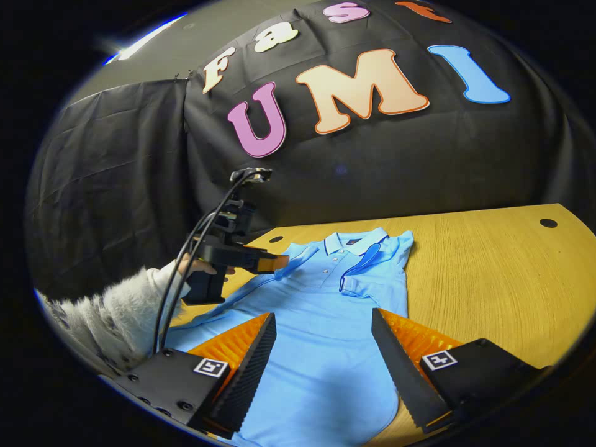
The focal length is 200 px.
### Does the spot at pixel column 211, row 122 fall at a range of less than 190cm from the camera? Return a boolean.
True

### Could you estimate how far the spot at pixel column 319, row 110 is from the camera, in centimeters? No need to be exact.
55cm.

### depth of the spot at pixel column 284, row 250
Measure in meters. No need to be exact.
0.60m.

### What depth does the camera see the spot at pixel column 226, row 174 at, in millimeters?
886mm.

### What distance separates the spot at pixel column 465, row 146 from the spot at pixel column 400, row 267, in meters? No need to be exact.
0.44m.

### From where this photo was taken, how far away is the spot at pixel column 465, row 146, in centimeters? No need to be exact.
35cm.

